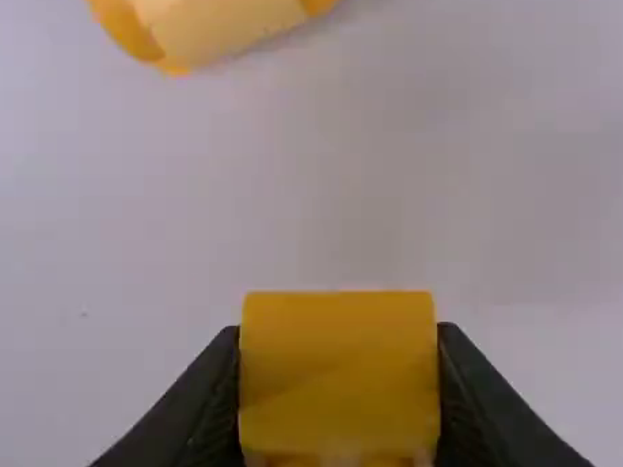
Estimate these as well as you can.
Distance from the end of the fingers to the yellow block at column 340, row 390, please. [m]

Estimated at 0.012 meters.

